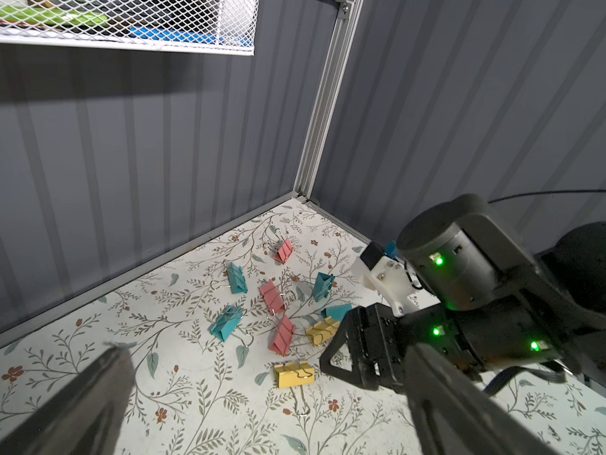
[request] To bring the blue clip at [231, 316] to the pale yellow binder clip at [322, 330], should the robot move it toward the left or the right side of the image?
(A) right (B) left
[reply] A
[request] Would the fingertips go beyond being level with the blue clip at [231, 316] if the gripper moved 60cm the way it points?
(A) No (B) Yes
[reply] B
[request] Does a 50cm forward stroke of the gripper leave the fingertips short of the pale yellow binder clip at [322, 330]?
(A) No (B) Yes
[reply] A
